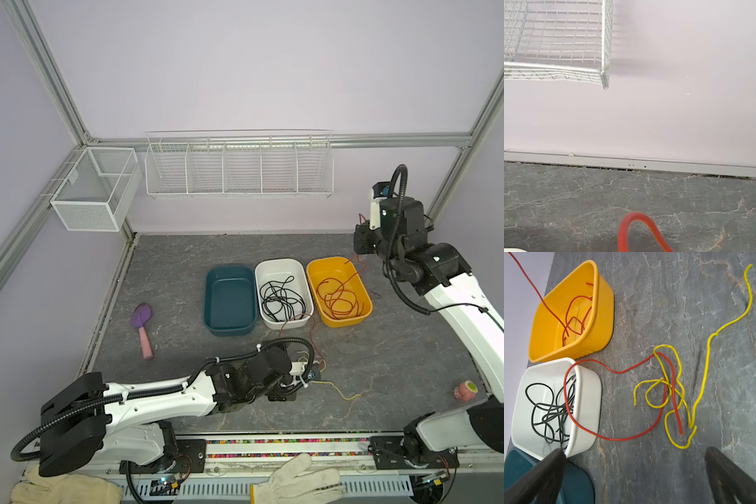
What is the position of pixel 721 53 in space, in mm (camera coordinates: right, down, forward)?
(128, -92, 468)

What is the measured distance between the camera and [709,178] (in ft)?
1.88

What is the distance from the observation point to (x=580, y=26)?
17.66 inches

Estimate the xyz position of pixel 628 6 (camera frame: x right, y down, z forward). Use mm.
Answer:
(-2, -139, 433)

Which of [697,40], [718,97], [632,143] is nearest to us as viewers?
[697,40]

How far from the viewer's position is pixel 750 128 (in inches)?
21.86

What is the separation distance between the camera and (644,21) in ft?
1.46

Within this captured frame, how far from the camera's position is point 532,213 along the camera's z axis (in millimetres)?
517

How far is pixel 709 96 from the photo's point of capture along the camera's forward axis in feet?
1.69

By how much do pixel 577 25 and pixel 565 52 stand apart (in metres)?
0.05

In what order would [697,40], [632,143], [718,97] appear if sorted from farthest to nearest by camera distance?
[632,143], [718,97], [697,40]

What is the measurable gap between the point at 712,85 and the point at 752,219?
217 millimetres

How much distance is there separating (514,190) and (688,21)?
378 millimetres

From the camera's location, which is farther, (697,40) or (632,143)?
(632,143)

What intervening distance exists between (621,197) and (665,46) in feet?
0.79

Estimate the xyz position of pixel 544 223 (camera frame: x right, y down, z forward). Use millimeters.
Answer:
(-139, 151, 505)

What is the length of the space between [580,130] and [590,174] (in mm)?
76

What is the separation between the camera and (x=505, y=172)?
22.50 inches

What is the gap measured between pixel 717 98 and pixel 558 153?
0.31 metres

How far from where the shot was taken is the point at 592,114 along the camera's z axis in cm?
55.3

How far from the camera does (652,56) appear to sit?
477mm
